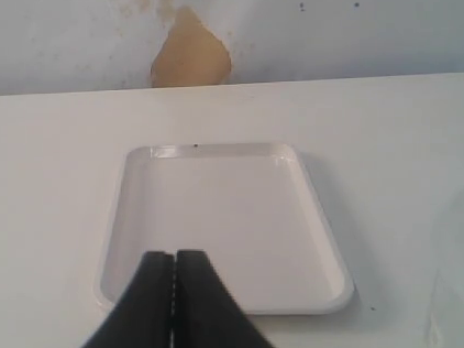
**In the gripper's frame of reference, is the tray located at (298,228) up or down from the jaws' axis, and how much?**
15.3 cm down

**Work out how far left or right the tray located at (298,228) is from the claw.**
10.8 cm to the right

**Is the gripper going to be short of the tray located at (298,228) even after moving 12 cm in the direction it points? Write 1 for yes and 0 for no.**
1

